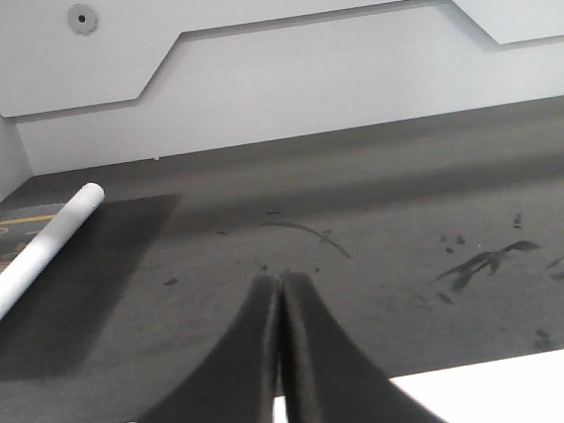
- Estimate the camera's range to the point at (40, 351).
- 45.8 cm
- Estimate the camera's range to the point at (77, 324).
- 49.0 cm
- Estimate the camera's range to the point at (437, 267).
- 49.6 cm
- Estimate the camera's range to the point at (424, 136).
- 90.2 cm
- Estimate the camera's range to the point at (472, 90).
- 101.7 cm
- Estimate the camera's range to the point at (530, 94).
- 103.3 cm
